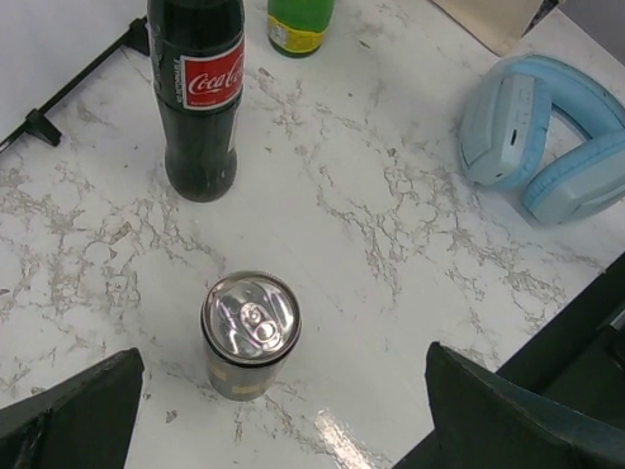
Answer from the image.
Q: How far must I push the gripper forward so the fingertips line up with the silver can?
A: Roughly 8.8 cm.
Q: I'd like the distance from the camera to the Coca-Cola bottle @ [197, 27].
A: 29.4 cm, roughly.
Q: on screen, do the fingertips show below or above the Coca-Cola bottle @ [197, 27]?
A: In the picture, the fingertips are below the Coca-Cola bottle @ [197, 27].
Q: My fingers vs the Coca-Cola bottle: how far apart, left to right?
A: For the Coca-Cola bottle: 5.2 cm left.
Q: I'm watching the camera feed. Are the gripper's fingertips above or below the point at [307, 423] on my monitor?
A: In the 2D image, the gripper's fingertips are above the point at [307, 423].
